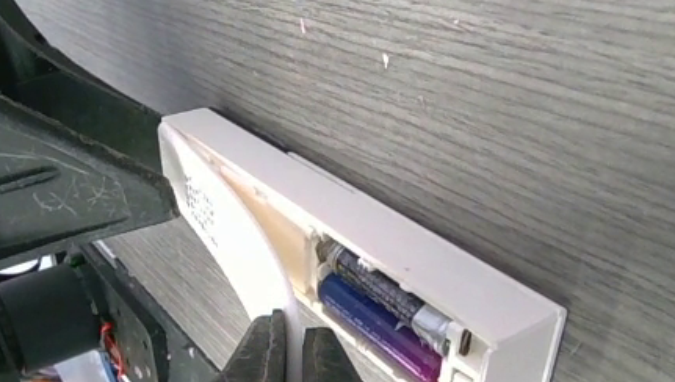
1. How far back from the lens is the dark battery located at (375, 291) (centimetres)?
15.6 centimetres
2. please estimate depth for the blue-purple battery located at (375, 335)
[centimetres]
15.3 centimetres
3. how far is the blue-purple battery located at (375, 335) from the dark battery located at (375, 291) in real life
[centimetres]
1.0 centimetres
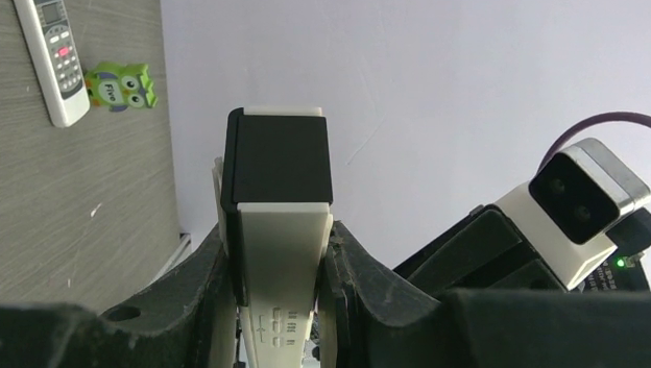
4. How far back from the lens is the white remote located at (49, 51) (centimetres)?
37.8 centimetres
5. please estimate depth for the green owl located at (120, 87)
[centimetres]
47.1 centimetres
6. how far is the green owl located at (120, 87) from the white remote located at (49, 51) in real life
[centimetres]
9.6 centimetres
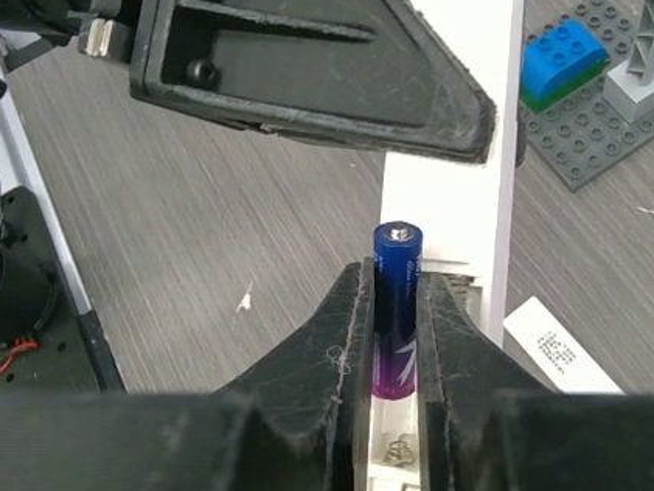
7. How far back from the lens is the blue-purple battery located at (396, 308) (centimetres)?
14.5 centimetres
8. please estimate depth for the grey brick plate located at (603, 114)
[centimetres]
46.4 centimetres
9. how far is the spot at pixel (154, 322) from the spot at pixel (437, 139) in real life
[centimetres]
39.0 centimetres
